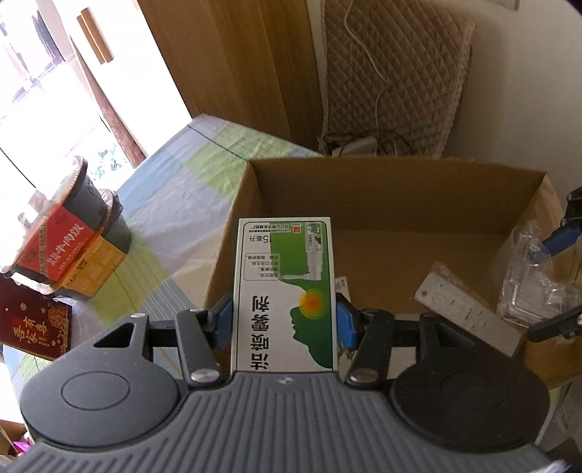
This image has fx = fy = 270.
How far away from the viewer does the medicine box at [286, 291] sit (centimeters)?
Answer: approximately 14.0 centimeters
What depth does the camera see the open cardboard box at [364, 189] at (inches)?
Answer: approximately 10.8 inches
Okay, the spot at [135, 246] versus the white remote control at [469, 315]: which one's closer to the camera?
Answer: the white remote control at [469, 315]
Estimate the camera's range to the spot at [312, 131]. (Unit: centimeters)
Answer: approximately 98.8 centimeters
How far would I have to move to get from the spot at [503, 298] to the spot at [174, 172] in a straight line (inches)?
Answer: approximately 22.2 inches
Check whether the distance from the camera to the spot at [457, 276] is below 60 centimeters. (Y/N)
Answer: Y
